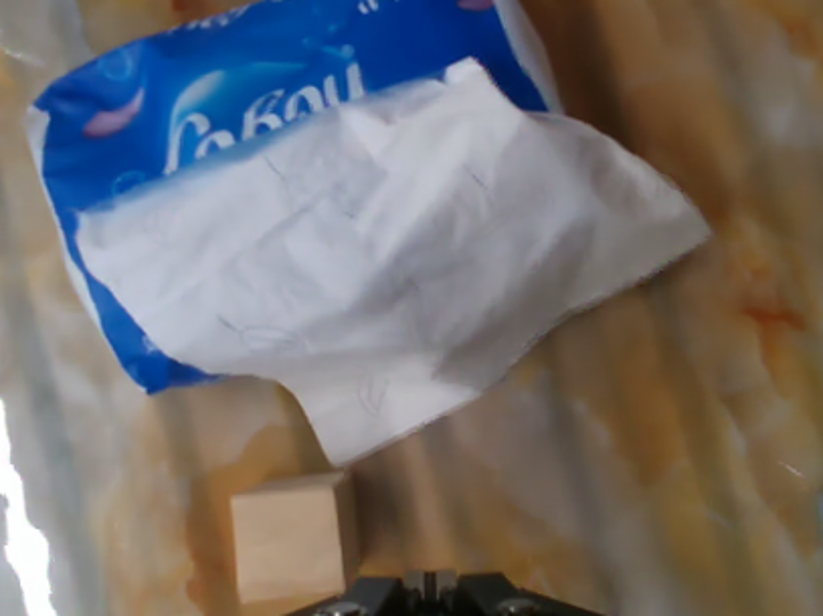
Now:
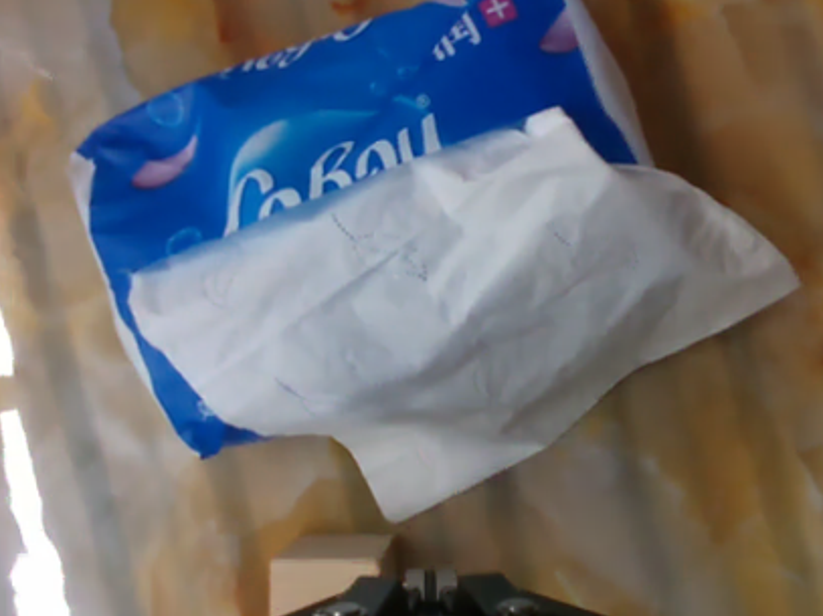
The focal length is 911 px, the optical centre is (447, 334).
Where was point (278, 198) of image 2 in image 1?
[213, 140]
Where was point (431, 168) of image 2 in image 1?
[356, 113]
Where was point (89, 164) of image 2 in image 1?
[45, 115]
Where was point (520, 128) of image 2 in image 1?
[440, 78]
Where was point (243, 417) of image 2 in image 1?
[186, 352]
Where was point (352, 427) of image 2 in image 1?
[294, 368]
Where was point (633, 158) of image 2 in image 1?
[545, 106]
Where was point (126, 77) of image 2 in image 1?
[85, 42]
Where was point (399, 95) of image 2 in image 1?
[326, 46]
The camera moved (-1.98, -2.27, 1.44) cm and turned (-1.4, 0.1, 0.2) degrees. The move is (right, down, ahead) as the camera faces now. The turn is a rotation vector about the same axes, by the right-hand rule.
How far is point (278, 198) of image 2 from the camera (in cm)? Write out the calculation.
Match in image 1: (213, 140)
Lens distortion: small
Corrected for the turn = (213, 140) rotated by (1.4, -0.1, -0.2) degrees = (209, 117)
Disparity in y = 117 - 198 = -81 px
Pixels from centre = 117 - 334 = -217 px
Depth = (focal length · move down - pixels from centre · move ahead) / disparity = (911 · (-2.27) - (-217) · 1.44) / (-81) = (-2067.97 - (-312.48)) / (-81) = -1755.49 / (-81) = 21.7 cm
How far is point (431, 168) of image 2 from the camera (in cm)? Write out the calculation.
Match in image 1: (356, 113)
Lens distortion: small
Corrected for the turn = (356, 113) rotated by (1.4, -0.1, -0.2) degrees = (353, 90)
Disparity in x = 353 - 431 = -78 px
Pixels from centre = 353 - 447 = -94 px
Depth = (focal length · move right - pixels from centre · move ahead) / disparity = (911 · (-1.98) - (-94) · 1.44) / (-78) = (-1803.78 - (-135.36)) / (-78) = -1668.42 / (-78) = 21.4 cm
